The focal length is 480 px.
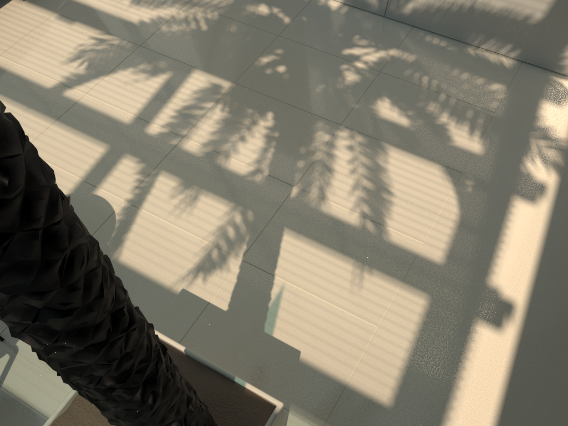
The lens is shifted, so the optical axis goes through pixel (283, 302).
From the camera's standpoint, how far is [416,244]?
370cm

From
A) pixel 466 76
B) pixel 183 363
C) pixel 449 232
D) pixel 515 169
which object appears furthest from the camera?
pixel 466 76

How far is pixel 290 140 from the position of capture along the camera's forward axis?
423 cm

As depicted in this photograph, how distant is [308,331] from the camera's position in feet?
11.1

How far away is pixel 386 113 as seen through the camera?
437cm

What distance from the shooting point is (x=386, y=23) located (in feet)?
16.4

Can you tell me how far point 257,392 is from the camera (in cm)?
251

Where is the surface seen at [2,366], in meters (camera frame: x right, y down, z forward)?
(-1.91, 0.43, 3.28)

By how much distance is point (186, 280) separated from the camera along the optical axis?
3.58 meters

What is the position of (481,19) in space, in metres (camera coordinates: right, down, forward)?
(1.89, -2.71, 4.61)

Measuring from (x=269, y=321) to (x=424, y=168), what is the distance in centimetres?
191

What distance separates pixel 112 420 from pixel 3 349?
7.37 feet

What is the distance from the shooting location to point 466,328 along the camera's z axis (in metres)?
3.37

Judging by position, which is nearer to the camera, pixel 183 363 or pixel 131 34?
pixel 183 363

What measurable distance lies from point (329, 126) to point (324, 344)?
2106 millimetres

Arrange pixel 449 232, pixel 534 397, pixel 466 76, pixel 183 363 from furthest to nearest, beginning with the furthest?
pixel 466 76 → pixel 449 232 → pixel 534 397 → pixel 183 363

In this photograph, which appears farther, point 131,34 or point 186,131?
point 131,34

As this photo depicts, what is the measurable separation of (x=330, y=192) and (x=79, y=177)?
2.11 m

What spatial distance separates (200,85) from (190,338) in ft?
8.58

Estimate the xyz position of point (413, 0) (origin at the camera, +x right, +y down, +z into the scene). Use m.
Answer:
(1.29, -3.00, 4.80)

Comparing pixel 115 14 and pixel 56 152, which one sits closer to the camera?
pixel 56 152

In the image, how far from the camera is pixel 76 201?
394cm

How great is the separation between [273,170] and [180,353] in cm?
205
